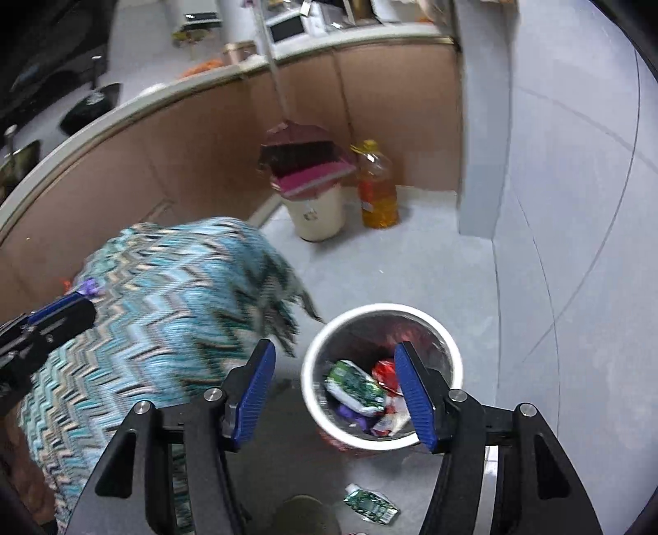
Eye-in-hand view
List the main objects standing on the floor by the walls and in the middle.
Bin with wrappers, bottle of amber liquid, small cream bucket
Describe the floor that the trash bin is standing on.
The bin stands on a smooth, light grey floor.
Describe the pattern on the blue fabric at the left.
It has a zigzag pattern in shades of blue, teal, white and dark tones.
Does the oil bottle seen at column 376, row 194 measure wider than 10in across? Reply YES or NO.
NO
